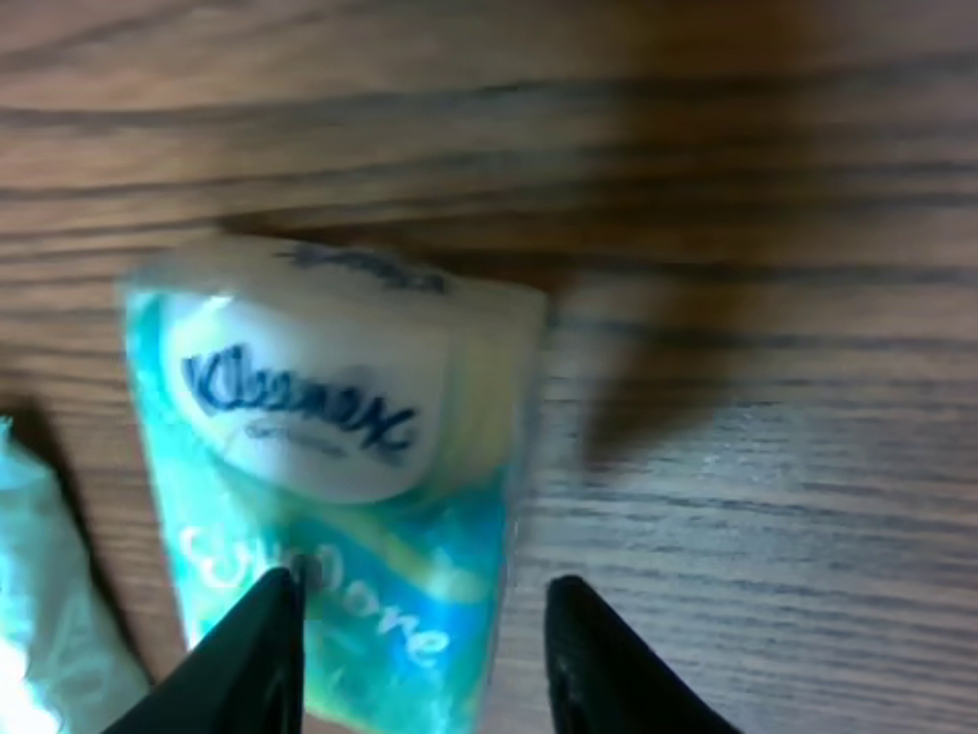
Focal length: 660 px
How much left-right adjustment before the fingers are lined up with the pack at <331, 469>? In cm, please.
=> left 1.5
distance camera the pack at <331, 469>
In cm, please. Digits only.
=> 8.5
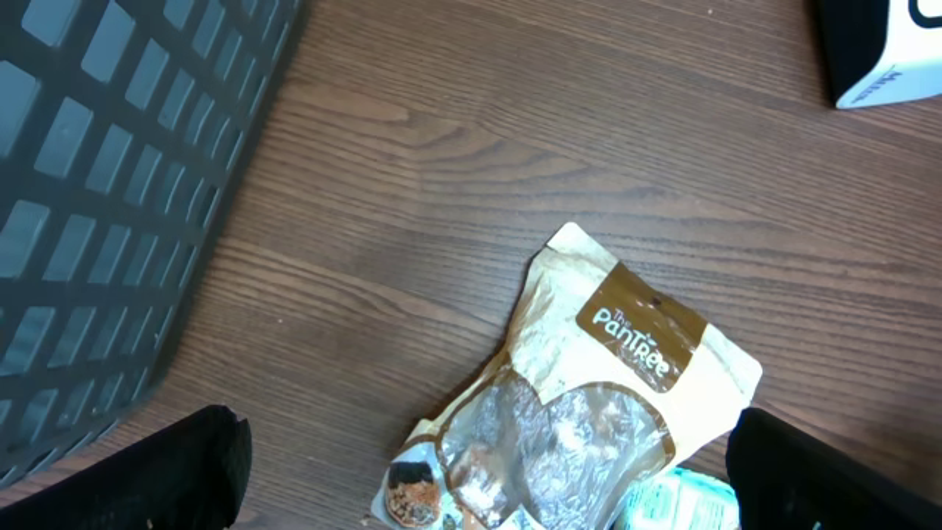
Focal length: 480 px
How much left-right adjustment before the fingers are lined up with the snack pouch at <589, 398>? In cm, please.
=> right 7.0
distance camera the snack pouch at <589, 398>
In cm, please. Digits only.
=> 28.4
